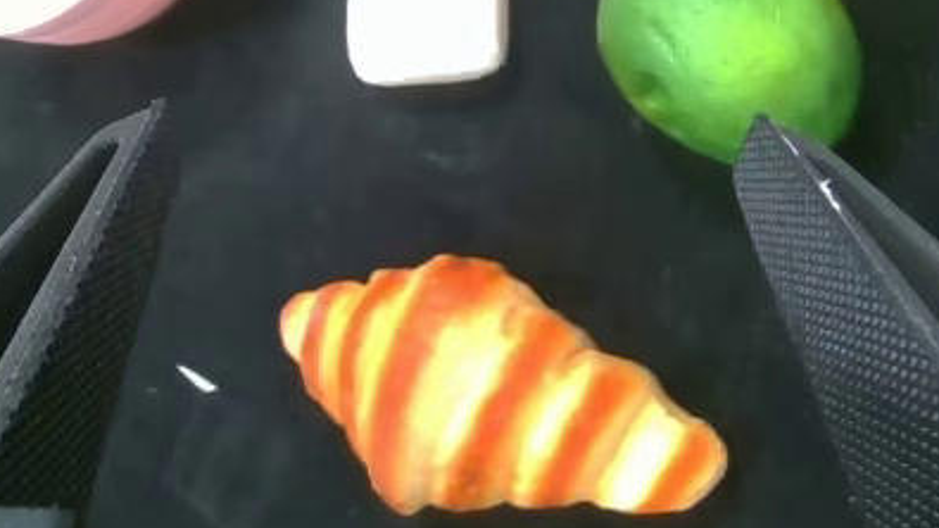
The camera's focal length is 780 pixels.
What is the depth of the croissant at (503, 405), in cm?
24.6
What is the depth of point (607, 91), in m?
0.279
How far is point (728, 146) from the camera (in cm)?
22.1
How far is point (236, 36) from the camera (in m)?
0.346
